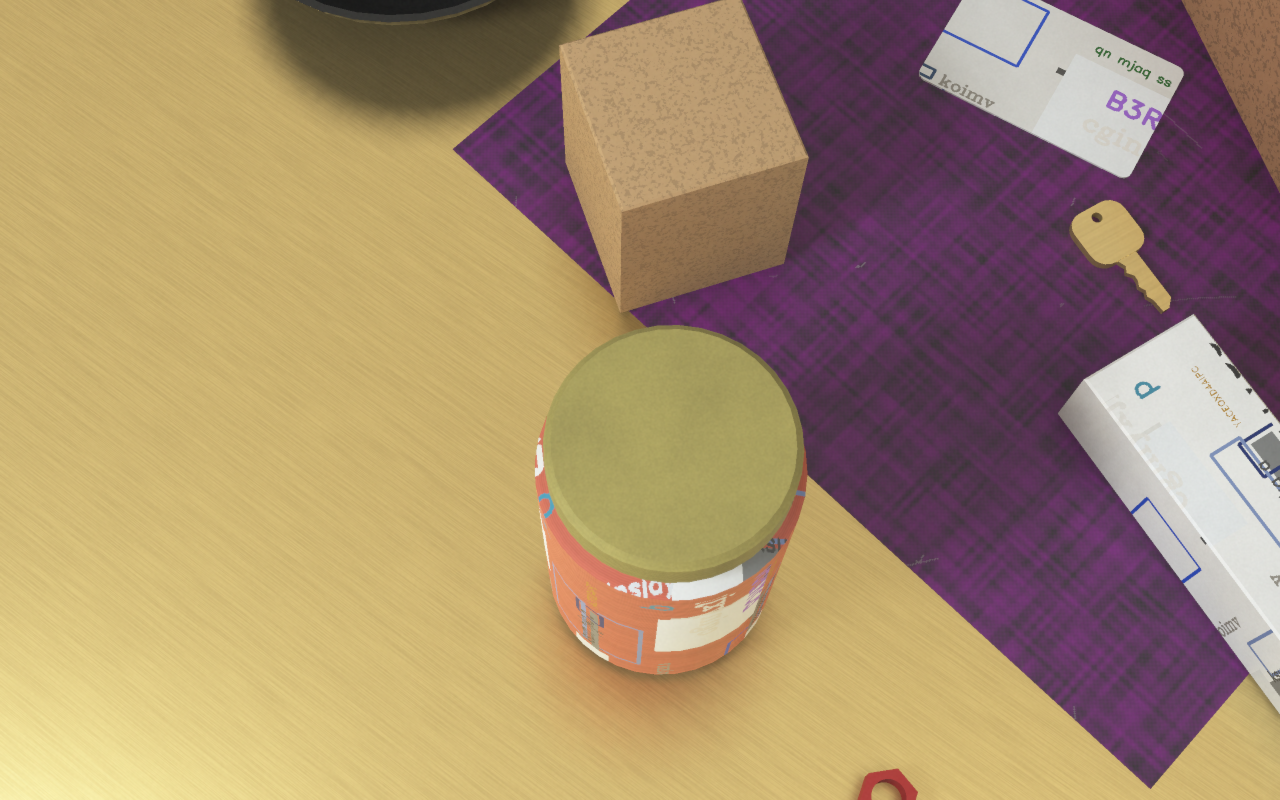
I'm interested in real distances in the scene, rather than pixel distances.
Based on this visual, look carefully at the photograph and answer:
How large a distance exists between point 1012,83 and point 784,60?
0.279ft

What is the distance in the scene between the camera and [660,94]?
493 mm

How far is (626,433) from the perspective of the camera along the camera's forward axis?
402 mm

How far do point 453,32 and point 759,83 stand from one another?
0.489 ft

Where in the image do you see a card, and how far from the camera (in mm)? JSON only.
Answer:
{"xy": [1054, 78], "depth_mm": 586}

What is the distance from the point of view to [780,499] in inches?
15.60

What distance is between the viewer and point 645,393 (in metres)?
0.406

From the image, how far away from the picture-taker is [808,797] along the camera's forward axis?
49.4 cm

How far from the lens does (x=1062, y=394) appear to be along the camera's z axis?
0.543 meters

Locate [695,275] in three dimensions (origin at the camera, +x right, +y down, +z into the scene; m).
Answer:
(0.019, -0.043, 0.541)

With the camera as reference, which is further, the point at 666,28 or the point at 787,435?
the point at 666,28

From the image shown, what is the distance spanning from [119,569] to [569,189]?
20.2 cm

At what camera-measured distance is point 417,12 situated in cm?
57.7

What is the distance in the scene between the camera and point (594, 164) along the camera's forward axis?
19.82 inches

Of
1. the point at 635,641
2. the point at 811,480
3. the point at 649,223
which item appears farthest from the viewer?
the point at 811,480

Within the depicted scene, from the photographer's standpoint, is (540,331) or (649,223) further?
(540,331)

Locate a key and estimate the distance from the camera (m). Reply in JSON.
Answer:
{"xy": [1117, 247], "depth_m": 0.559}

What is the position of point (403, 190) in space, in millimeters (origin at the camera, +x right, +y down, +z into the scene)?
(-85, -75, 567)

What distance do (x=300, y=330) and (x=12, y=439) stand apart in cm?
10.2
